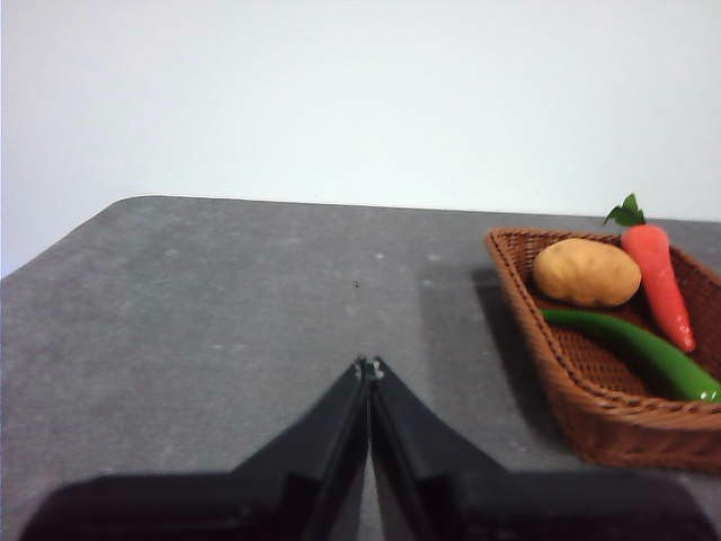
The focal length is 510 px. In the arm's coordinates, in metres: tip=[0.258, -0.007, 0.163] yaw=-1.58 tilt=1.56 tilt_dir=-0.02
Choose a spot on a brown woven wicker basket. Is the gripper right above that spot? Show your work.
Brown woven wicker basket: pixel (614, 423)
Where the gripper would land: below the image
Offset right in the image ≈ 0.142 m
Offset up in the image ≈ 0.114 m
Image right, in the arm's axes = (cos(yaw), sin(yaw)) = (cos(-1.58), sin(-1.58)) = (-0.009, -1.000)
Image up, in the arm's axes = (-sin(yaw), cos(yaw)) = (1.000, -0.009)
Move = offset right × image right + offset up × image up = 0.142 × (-0.009, -1.000) + 0.114 × (1.000, -0.009) = (0.113, -0.143) m
Target = tip + move = (0.258, -0.007) + (0.113, -0.143) = (0.371, -0.150) m
Distance to move = √(0.113² + (-0.143)²) = 0.182 m
Lined up (within 0.02 m)? 0.182 ≥ 0.02, so no
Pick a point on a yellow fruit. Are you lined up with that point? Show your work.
Yellow fruit: pixel (577, 271)
Where the gripper would land: below the image
Offset right in the image ≈ 0.197 m
Offset up in the image ≈ 0.317 m
Image right, in the arm's axes = (cos(yaw), sin(yaw)) = (cos(-1.58), sin(-1.58)) = (-0.009, -1.000)
Image up, in the arm's axes = (-sin(yaw), cos(yaw)) = (1.000, -0.009)
Move = offset right × image right + offset up × image up = 0.197 × (-0.009, -1.000) + 0.317 × (1.000, -0.009) = (0.315, -0.200) m
Target = tip + move = (0.258, -0.007) + (0.315, -0.200) = (0.573, -0.207) m
Distance to move = √(0.315² + (-0.200)²) = 0.373 m
Lined up (within 0.02 m)? 0.373 ≥ 0.02, so no
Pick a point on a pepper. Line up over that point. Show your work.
Pepper: pixel (644, 241)
Where the gripper would land: below the image
Offset right in the image ≈ 0.270 m
Offset up in the image ≈ 0.349 m
Image right, in the arm's axes = (cos(yaw), sin(yaw)) = (cos(-1.58), sin(-1.58)) = (-0.009, -1.000)
Image up, in the arm's axes = (-sin(yaw), cos(yaw)) = (1.000, -0.009)
Move = offset right × image right + offset up × image up = 0.270 × (-0.009, -1.000) + 0.349 × (1.000, -0.009) = (0.347, -0.273) m
Target = tip + move = (0.258, -0.007) + (0.347, -0.273) = (0.605, -0.280) m
Distance to move = √(0.347² + (-0.273)²) = 0.442 m
Lined up already (within 0.02 m)? 0.442 ≥ 0.02, so no
